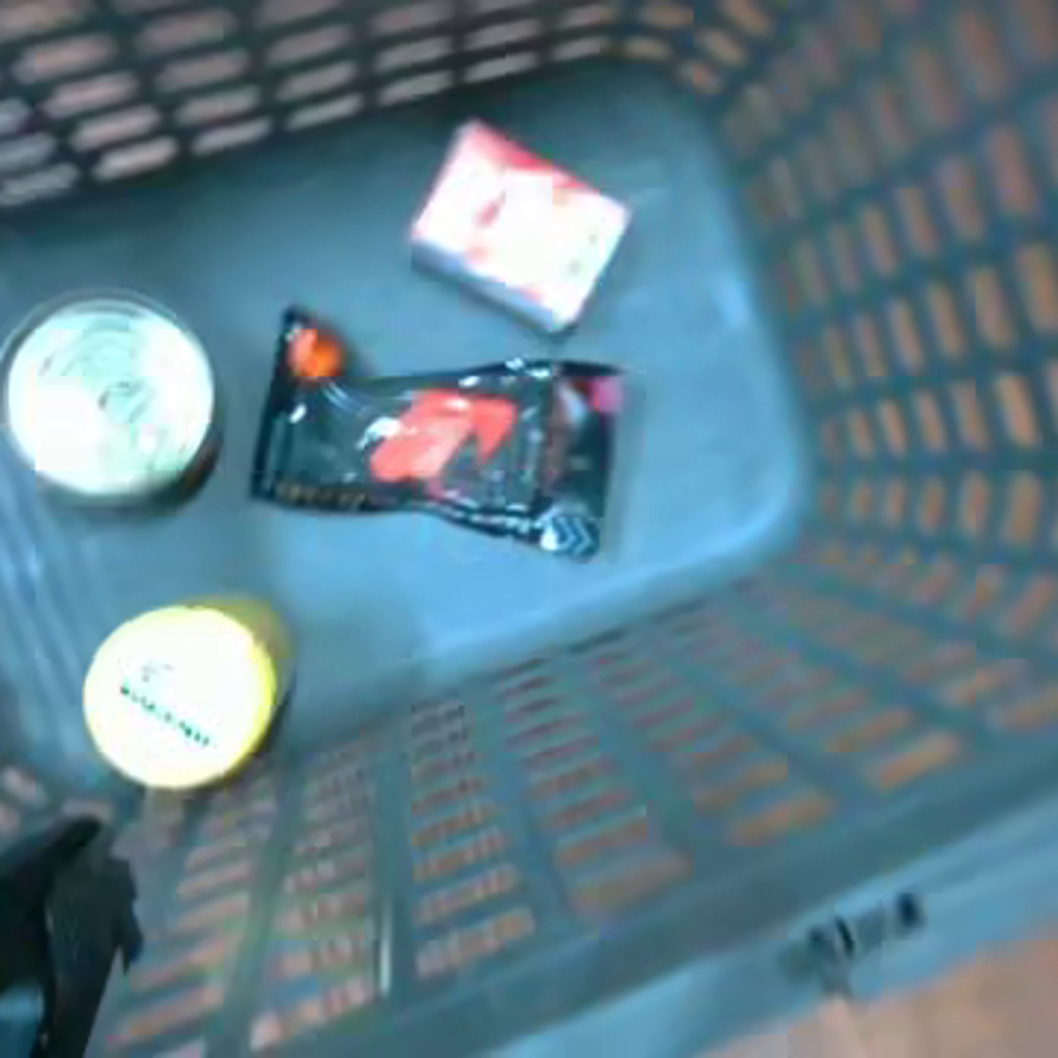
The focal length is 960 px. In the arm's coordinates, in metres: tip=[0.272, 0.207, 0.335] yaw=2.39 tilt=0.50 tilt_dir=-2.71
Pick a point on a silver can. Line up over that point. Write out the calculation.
Silver can: at (104, 392)
Going straight down, the gripper lands at: (445, 615)
Error right in the image ~ -0.127 m
Error up in the image ~ 0.086 m
Image right, in the arm's axes = (cos(yaw), sin(yaw)) = (cos(2.39), sin(2.39)) = (-0.731, 0.683)
Image up, in the arm's axes = (-sin(yaw), cos(yaw)) = (-0.683, -0.731)
Move = error right * image right + error up * image up = -0.127 * (-0.731, 0.683) + 0.086 * (-0.683, -0.731) = (0.034, -0.150) m
New position = tip + move = (0.272, 0.207) + (0.034, -0.150) = (0.306, 0.057) m
Distance to move = sqrt(0.034**2 + (-0.150)**2) = 0.154 m
Already lined up (within 0.02 m)? 0.154 >= 0.02, so no
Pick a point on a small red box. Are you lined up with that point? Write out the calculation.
Small red box: at (518, 227)
Going straight down, the gripper lands at: (445, 615)
Error right in the image ~ 0.025 m
Error up in the image ~ 0.155 m
Image right, in the arm's axes = (cos(yaw), sin(yaw)) = (cos(2.39), sin(2.39)) = (-0.731, 0.683)
Image up, in the arm's axes = (-sin(yaw), cos(yaw)) = (-0.683, -0.731)
Move = error right * image right + error up * image up = 0.025 * (-0.731, 0.683) + 0.155 * (-0.683, -0.731) = (-0.124, -0.096) m
New position = tip + move = (0.272, 0.207) + (-0.124, -0.096) = (0.148, 0.111) m
Distance to move = sqrt((-0.124)**2 + (-0.096)**2) = 0.157 m
Lined up (within 0.02 m)? 0.157 >= 0.02, so no
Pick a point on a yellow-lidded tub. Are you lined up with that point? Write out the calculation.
Yellow-lidded tub: at (183, 695)
Going straight down, the gripper lands at: (445, 615)
Error right in the image ~ -0.086 m
Error up in the image ~ -0.018 m
Image right, in the arm's axes = (cos(yaw), sin(yaw)) = (cos(2.39), sin(2.39)) = (-0.731, 0.683)
Image up, in the arm's axes = (-sin(yaw), cos(yaw)) = (-0.683, -0.731)
Move = error right * image right + error up * image up = -0.086 * (-0.731, 0.683) + (-0.018) * (-0.683, -0.731) = (0.075, -0.046) m
New position = tip + move = (0.272, 0.207) + (0.075, -0.046) = (0.347, 0.161) m
Distance to move = sqrt(0.075**2 + (-0.046)**2) = 0.088 m
Lined up (within 0.02 m)? 0.088 >= 0.02, so no
